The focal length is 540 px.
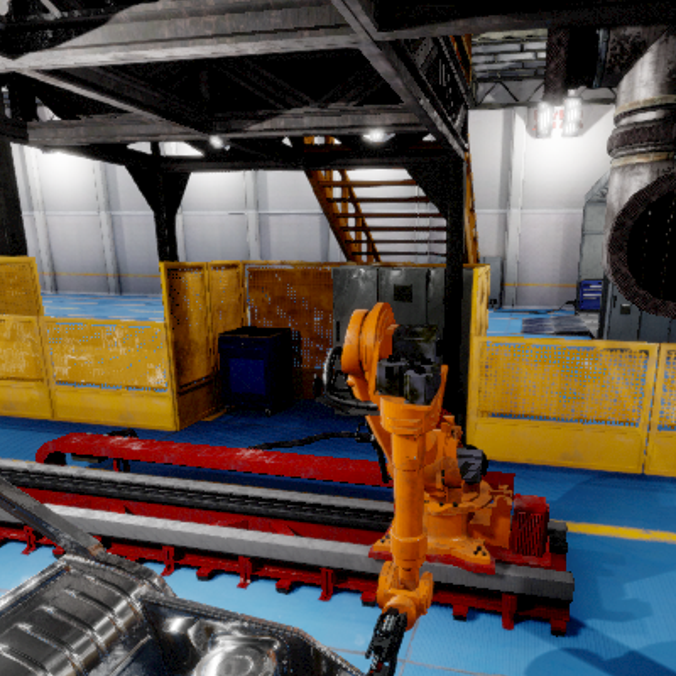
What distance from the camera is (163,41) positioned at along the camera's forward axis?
9.74ft

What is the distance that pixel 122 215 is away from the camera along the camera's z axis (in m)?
29.2

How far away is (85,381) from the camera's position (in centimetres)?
809

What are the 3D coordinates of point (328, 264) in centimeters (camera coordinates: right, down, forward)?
(-8, -109, 869)

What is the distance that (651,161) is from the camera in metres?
2.41

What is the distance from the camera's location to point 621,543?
168 inches

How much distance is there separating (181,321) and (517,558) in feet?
18.7

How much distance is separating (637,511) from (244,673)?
4.49 meters

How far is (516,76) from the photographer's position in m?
22.0

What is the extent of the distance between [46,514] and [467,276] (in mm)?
6072

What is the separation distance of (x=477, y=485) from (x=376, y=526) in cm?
102

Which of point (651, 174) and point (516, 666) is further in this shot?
point (516, 666)

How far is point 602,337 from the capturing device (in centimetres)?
1342

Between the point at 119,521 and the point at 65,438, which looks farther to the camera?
the point at 65,438

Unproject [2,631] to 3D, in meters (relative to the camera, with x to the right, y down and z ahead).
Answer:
(-1.01, 0.90, 1.70)

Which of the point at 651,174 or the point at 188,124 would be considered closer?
the point at 651,174

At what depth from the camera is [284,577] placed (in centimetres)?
394

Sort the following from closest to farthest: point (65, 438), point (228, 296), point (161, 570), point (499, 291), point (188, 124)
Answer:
point (161, 570) → point (188, 124) → point (65, 438) → point (228, 296) → point (499, 291)

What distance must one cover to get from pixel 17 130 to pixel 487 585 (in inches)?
231

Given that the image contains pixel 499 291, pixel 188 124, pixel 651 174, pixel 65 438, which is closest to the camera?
pixel 651 174

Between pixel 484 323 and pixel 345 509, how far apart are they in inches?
162

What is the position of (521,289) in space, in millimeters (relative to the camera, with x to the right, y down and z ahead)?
(8073, -2011, 23028)

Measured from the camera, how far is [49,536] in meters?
2.07
